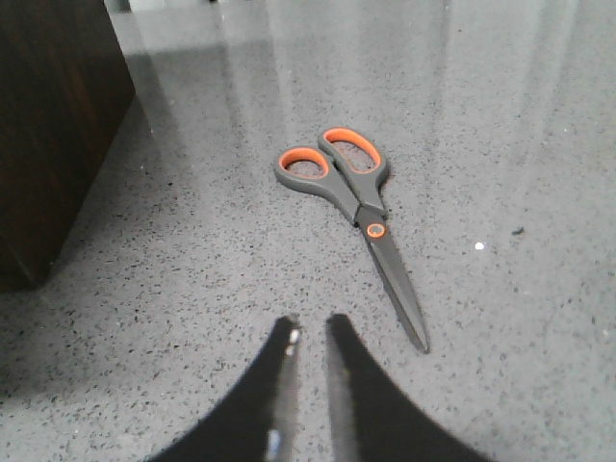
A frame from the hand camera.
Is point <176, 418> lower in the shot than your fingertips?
yes
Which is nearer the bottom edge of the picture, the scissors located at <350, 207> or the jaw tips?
the jaw tips
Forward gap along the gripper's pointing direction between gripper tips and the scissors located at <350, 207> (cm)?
19.1
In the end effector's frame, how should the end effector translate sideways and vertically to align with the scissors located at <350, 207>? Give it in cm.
right by 2.8 / down by 2.8
